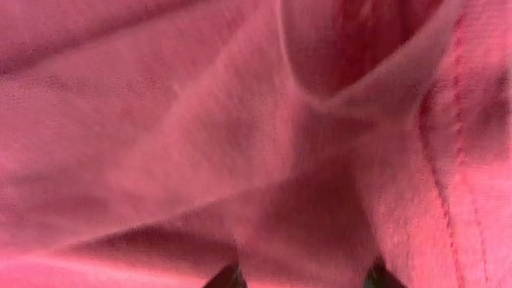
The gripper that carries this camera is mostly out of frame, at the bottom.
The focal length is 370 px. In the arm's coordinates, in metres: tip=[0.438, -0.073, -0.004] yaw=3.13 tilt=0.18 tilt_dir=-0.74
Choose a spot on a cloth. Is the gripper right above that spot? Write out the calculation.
Cloth: pixel (224, 105)
Where the gripper would land: (304, 271)
Gap right in the image ≈ -0.020 m
Gap up in the image ≈ 0.045 m
Image right, in the arm's axes = (cos(yaw), sin(yaw)) = (cos(3.13), sin(3.13)) = (-1.000, 0.012)
Image up, in the arm's axes = (-sin(yaw), cos(yaw)) = (-0.012, -1.000)
Move = gap right × image right + gap up × image up = -0.020 × (-1.000, 0.012) + 0.045 × (-0.012, -1.000) = (0.019, -0.045) m
Goal = tip + move = (0.438, -0.073) + (0.019, -0.045) = (0.457, -0.118) m
Length of the move = √(0.019² + (-0.045)²) = 0.049 m
Lined up (within 0.02 m)? 0.049 ≥ 0.02, so no
